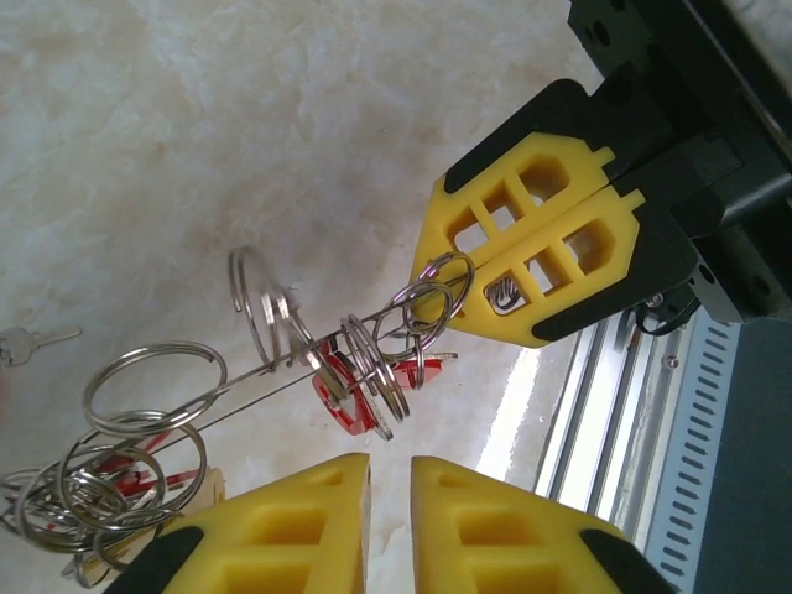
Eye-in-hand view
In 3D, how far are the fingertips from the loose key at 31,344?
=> The straight-line distance between the gripper tips and the loose key at 31,344 is 0.336 metres.
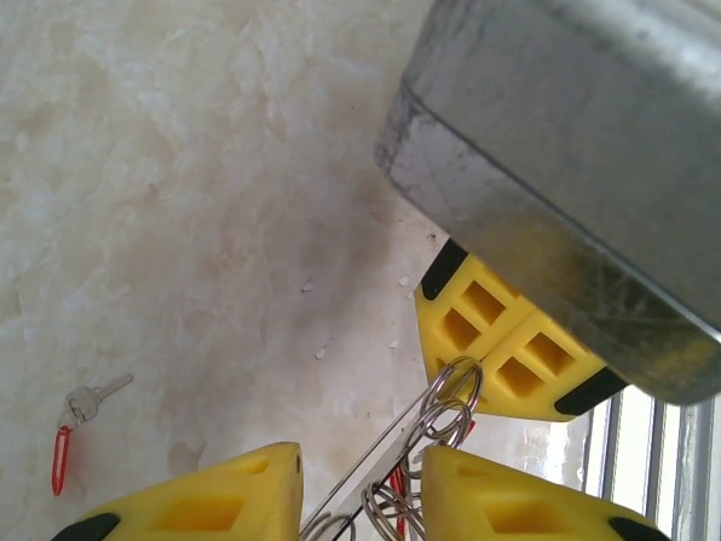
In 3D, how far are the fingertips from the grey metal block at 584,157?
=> The straight-line distance between the gripper tips and the grey metal block at 584,157 is 0.075 metres.
